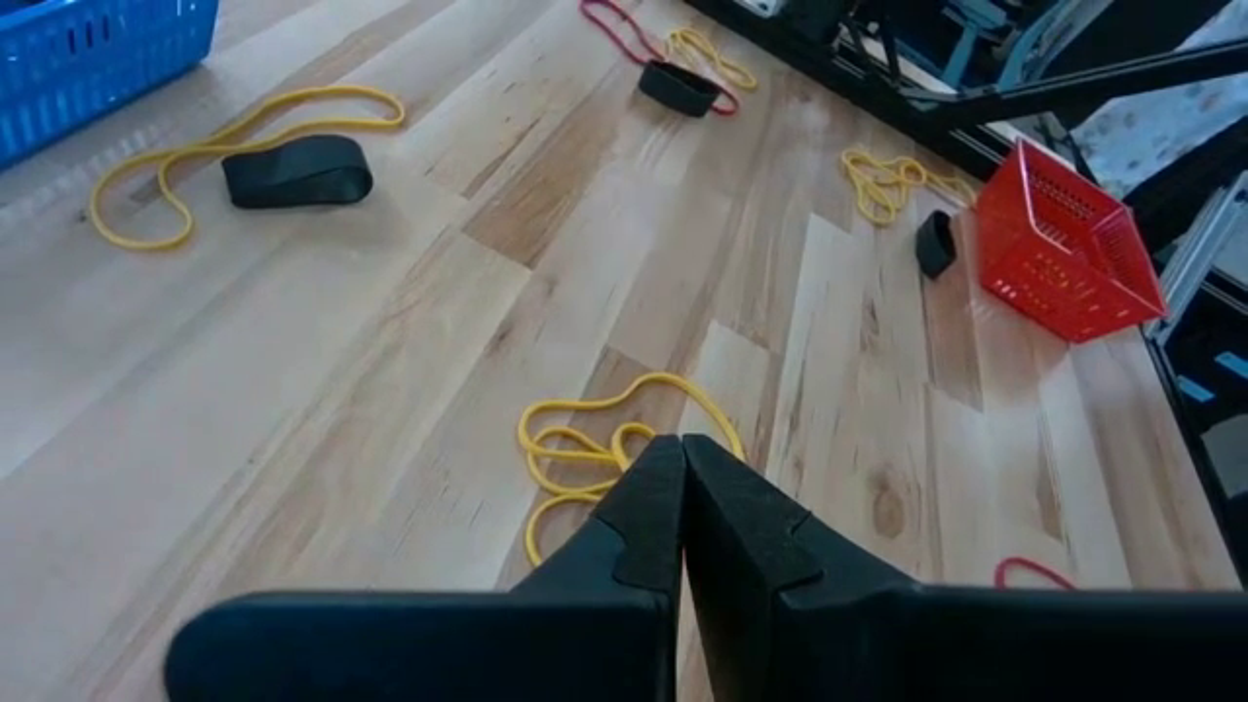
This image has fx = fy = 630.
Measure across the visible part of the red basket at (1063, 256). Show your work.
Actual size ≈ 15.6 cm
Edges: (979, 195), (1156, 316)
Apparent size = sqrt((1156 - 979)^2 + (316 - 195)^2) = 214 px
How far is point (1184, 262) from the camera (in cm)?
52.2
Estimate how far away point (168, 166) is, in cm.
24.7
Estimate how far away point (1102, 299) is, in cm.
42.1
